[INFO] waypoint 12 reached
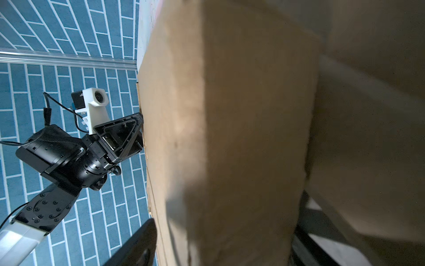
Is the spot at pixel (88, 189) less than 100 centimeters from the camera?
Yes.

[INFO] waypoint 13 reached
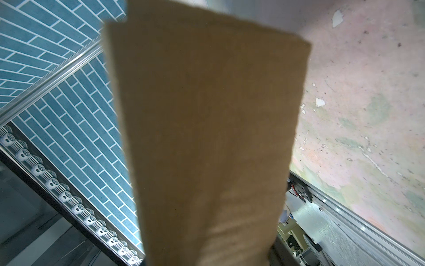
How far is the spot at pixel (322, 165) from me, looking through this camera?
About 28.5 centimeters.

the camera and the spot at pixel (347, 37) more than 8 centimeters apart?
Yes.

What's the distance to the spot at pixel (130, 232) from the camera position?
About 80.9 centimeters.

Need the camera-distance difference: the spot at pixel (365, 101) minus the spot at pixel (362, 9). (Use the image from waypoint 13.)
About 3.6 centimeters.

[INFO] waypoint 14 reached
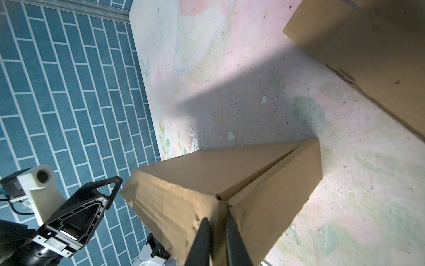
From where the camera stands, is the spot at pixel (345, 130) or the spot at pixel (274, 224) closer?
The spot at pixel (274, 224).

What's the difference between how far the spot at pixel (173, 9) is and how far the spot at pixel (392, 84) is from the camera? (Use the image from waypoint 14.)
About 23.3 centimeters.

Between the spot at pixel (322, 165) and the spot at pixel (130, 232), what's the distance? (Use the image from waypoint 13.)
About 94.7 centimeters.

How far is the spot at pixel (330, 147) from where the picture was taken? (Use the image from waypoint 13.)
About 23.2 centimeters.

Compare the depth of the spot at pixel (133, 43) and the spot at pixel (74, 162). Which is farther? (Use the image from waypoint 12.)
The spot at pixel (133, 43).

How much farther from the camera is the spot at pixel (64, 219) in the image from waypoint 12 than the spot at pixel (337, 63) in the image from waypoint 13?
41.3 centimeters.

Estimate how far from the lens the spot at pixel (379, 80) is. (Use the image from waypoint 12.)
About 5.0 centimeters.

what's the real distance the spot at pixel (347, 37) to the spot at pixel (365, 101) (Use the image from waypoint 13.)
About 6.0 centimeters.

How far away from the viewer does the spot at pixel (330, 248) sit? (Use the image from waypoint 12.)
About 6.9 centimeters.

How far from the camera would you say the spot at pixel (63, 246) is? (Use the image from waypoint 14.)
About 23.7 centimeters.

